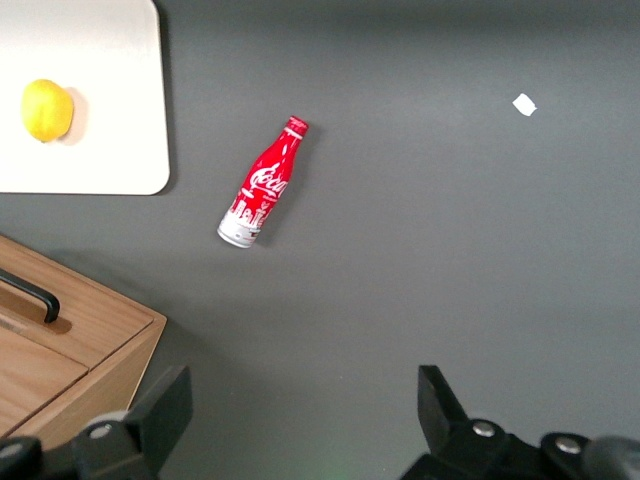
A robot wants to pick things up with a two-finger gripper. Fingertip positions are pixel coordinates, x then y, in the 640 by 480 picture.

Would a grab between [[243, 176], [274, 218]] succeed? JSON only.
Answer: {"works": true}

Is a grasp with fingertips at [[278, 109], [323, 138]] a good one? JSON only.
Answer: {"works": false, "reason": "off_balance"}

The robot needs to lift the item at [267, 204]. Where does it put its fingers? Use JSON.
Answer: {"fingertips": [[244, 167], [290, 195]]}

